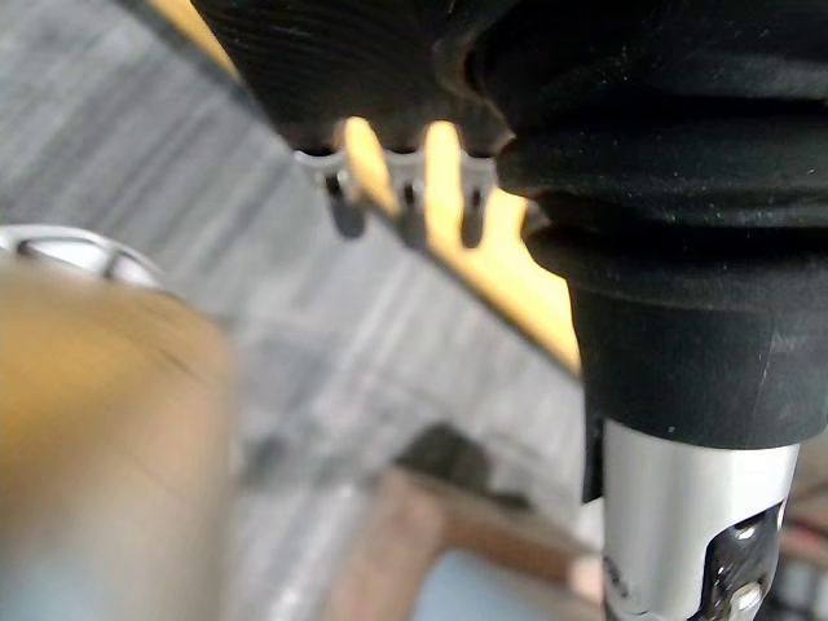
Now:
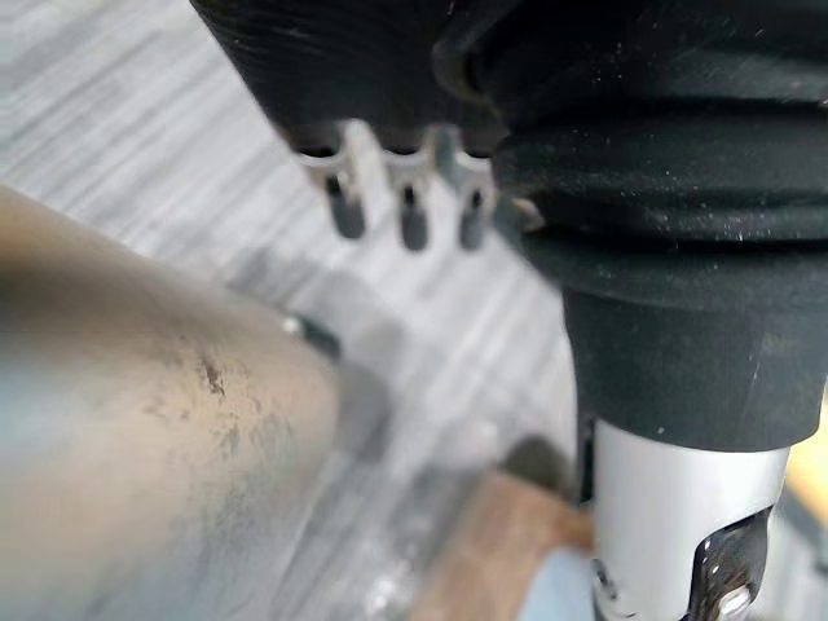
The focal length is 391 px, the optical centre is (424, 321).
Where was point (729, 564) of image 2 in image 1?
on the gripper
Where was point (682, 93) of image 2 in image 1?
on the gripper
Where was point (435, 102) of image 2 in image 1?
on the gripper
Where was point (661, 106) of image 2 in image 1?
on the gripper
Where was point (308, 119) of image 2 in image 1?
on the gripper
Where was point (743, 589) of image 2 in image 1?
on the gripper
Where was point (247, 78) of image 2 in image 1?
on the gripper
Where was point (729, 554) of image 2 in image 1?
on the gripper
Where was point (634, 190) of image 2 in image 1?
on the gripper
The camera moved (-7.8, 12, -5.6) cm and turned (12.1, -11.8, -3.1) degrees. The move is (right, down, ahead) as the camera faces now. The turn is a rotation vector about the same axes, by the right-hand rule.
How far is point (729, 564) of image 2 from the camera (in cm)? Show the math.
Match in image 1: it moves with the camera, so can't triangulate
Depth by eye ≈ 7.3 cm
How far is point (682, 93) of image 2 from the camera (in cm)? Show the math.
Match in image 1: it moves with the camera, so can't triangulate
Depth by eye ≈ 5.1 cm
